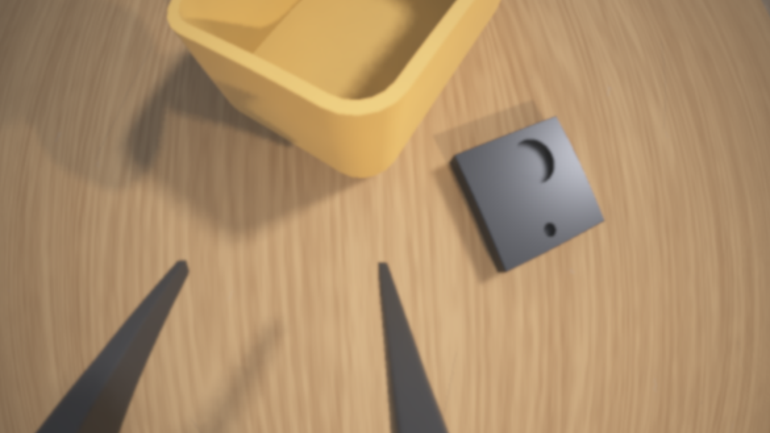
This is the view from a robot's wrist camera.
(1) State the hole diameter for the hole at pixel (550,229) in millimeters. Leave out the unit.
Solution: 8
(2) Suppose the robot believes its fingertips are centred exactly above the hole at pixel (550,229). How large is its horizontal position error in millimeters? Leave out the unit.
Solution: 129
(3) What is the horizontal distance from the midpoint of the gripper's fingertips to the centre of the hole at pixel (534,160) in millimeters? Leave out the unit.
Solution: 134
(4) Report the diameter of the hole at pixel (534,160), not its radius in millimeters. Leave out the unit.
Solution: 26
